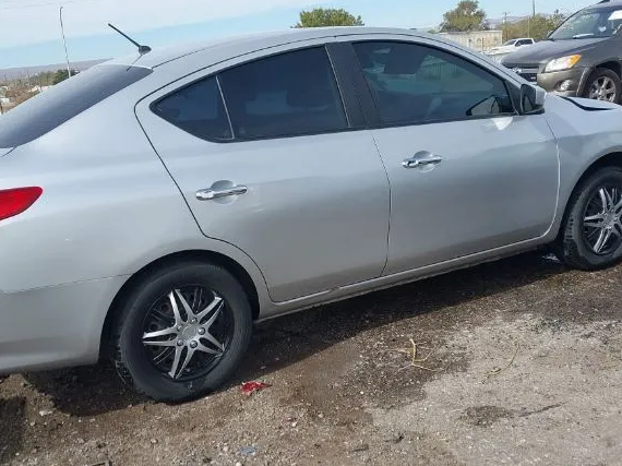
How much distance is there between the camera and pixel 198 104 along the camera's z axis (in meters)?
3.76

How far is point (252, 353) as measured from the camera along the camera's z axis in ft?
14.3

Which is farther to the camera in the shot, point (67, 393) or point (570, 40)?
point (570, 40)

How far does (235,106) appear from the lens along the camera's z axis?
12.6 ft

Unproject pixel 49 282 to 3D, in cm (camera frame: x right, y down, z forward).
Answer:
(-112, 21, 326)

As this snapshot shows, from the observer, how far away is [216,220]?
143 inches

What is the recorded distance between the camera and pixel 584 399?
3.62m

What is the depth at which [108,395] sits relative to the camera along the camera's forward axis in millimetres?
3913

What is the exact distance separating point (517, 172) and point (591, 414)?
1.67m

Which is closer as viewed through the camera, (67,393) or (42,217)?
(42,217)

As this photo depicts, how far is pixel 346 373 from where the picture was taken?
13.2 ft

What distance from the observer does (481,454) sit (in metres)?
3.22

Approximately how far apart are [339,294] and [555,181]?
5.41ft

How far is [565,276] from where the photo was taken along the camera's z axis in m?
5.29

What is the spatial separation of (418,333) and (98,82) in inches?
88.7

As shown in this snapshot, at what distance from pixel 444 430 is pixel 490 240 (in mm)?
1605

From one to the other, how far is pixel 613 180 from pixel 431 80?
1.59 m

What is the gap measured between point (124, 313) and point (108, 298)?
12 centimetres

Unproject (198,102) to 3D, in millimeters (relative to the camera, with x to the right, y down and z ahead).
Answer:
(-553, -641, 3761)

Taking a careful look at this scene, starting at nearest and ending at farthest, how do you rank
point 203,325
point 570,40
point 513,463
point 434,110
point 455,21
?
point 513,463
point 203,325
point 434,110
point 570,40
point 455,21

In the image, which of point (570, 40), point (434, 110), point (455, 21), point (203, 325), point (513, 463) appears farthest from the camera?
point (455, 21)

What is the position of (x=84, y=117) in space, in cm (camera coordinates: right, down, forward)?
(-105, -54, 352)

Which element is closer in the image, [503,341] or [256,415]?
[256,415]
